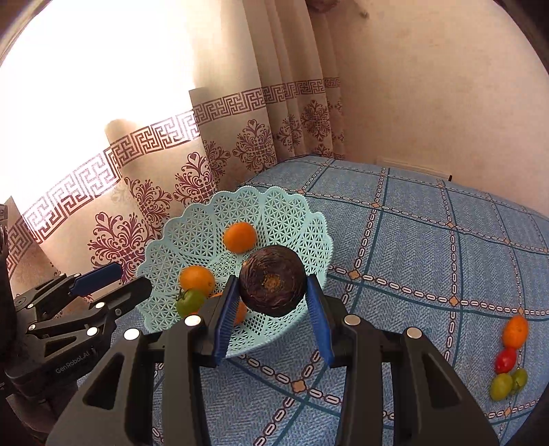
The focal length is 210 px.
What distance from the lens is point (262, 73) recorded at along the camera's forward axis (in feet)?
1.318

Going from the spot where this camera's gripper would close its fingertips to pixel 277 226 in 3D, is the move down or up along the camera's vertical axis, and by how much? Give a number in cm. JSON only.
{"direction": "up", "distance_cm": 3.7}

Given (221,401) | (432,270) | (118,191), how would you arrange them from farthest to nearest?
(118,191) → (432,270) → (221,401)

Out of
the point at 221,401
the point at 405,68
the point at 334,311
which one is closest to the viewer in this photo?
the point at 334,311

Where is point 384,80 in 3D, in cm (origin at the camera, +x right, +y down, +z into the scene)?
(49.2, -63.9, 66.8)

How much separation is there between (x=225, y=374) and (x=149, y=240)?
218 millimetres

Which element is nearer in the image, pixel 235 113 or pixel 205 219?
pixel 205 219

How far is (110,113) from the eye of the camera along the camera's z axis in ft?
0.774

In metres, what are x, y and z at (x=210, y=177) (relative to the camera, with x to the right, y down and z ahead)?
(-0.109, -0.084, 0.352)

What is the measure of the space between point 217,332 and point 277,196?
20.9 centimetres

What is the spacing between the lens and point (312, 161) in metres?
0.451

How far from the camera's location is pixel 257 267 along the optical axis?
114 millimetres

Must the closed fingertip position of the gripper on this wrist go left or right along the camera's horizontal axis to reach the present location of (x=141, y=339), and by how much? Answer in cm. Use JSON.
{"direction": "left", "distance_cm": 5.2}

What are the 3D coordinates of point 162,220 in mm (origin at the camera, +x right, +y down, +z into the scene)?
(-228, -12, 396)

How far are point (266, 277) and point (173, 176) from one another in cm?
30.2

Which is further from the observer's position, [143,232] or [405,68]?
[405,68]

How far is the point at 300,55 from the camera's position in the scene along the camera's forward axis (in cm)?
48.3

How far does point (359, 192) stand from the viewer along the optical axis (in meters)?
0.323

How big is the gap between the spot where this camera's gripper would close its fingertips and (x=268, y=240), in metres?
0.143

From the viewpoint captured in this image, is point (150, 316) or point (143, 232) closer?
point (150, 316)

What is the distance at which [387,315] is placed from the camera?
0.172 meters

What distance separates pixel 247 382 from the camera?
0.149 meters

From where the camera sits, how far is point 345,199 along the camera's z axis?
314 mm

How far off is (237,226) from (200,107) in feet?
1.081

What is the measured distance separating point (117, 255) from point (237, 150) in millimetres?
361

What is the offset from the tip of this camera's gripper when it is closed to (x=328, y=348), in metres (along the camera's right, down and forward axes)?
(0.020, 0.009, -0.061)

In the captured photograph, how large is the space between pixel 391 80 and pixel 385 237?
856 mm
